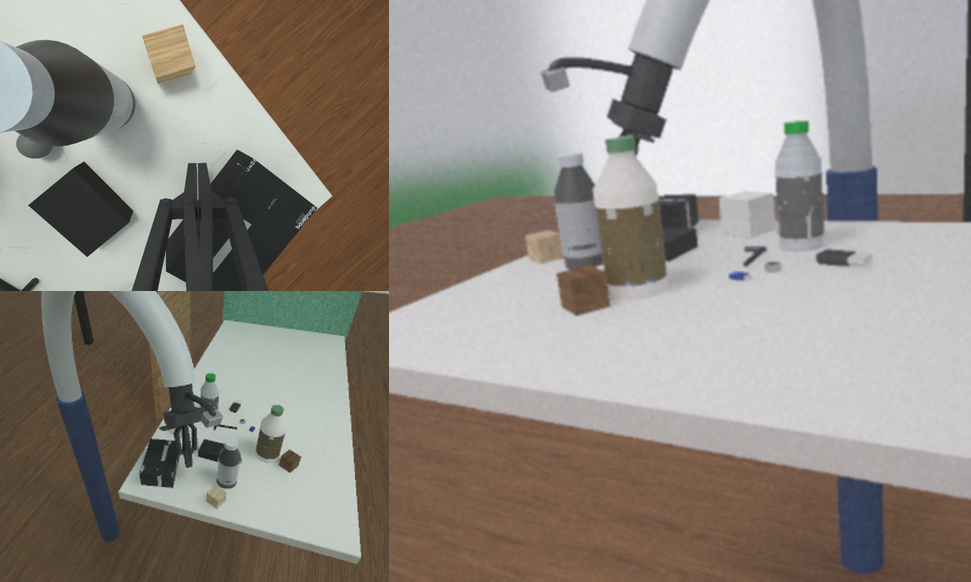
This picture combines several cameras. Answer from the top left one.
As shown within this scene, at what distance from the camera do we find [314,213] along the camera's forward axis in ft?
3.925

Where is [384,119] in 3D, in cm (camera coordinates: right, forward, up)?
(106.3, 115.3, 14.5)

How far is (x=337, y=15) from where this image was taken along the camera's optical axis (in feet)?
3.357

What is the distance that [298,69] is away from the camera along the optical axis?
1.043m

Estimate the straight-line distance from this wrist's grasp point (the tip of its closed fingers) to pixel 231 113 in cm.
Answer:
7.7

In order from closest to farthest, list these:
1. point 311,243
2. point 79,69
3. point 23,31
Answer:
point 79,69 → point 23,31 → point 311,243

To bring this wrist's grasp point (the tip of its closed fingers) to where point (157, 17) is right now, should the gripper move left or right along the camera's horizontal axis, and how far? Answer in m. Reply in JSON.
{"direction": "left", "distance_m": 0.037}

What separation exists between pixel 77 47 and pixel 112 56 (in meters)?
0.031

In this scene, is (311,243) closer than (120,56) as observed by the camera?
No

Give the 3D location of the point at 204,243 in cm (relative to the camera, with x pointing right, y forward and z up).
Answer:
(0.5, 10.5, -5.0)

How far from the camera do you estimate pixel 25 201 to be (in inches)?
7.91

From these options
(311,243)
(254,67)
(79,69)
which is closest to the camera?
(79,69)

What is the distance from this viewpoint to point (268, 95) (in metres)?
1.046

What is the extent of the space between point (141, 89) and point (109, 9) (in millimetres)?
73

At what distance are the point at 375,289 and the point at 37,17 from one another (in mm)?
2067

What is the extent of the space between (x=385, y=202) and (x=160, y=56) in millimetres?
1657

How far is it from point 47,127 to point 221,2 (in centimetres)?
109.4

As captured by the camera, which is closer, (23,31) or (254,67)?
(23,31)

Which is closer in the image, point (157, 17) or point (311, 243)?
point (157, 17)

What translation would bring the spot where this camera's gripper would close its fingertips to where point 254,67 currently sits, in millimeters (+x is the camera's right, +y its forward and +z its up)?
(292, 845, 406)

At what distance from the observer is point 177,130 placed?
20.8 cm

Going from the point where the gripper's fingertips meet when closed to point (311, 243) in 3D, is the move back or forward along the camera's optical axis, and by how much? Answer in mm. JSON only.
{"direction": "forward", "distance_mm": 1061}

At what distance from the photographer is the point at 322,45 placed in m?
1.039

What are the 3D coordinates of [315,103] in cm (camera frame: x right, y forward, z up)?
(63.9, 108.5, 22.3)

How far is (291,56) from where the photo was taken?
102.8 cm

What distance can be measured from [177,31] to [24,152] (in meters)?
0.159

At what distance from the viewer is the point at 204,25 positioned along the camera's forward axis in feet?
3.124
